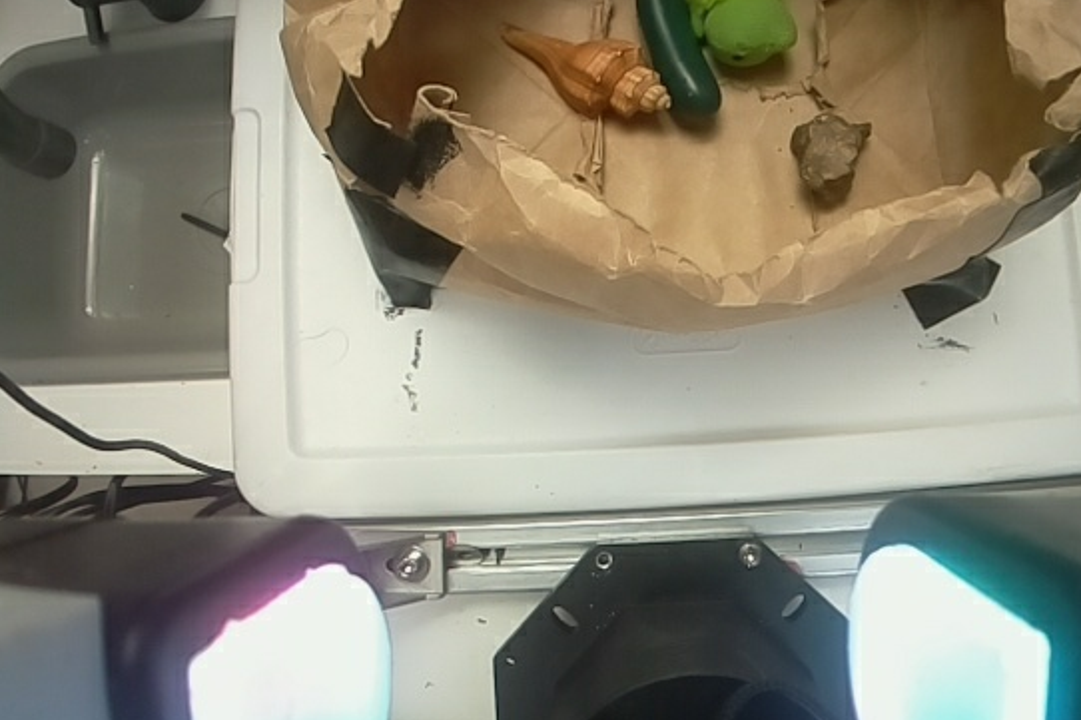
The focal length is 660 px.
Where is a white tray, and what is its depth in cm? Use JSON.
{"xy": [683, 417], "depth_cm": 28.5}
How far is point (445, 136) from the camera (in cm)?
16.9
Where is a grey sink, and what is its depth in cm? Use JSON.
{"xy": [106, 196], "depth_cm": 38.0}
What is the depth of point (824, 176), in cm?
27.1
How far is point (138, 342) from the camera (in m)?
0.371
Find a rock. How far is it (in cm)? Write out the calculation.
Pixel: (834, 152)
Opposite edges: (808, 192), (838, 114)
Span in pixels = √((838 - 808)² + (192 - 114)²) = 84 px
Physical span ≈ 3.4 cm
Distance from the camera = focal length × physical span / span in pixels = 660 × 3.4 / 84 = 26.7 cm
